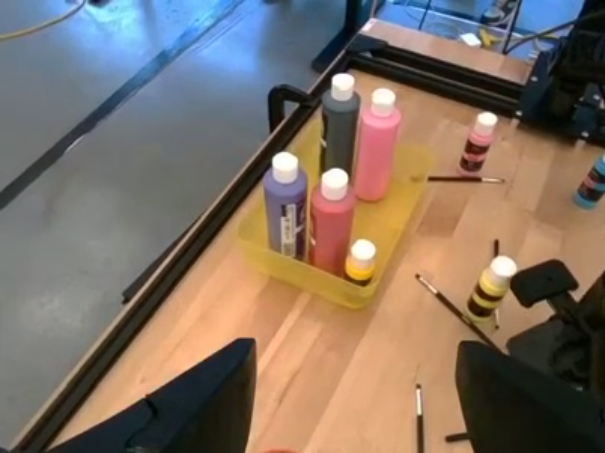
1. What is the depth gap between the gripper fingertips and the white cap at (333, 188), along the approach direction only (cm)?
41.1 cm
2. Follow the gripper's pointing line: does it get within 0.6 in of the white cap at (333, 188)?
no
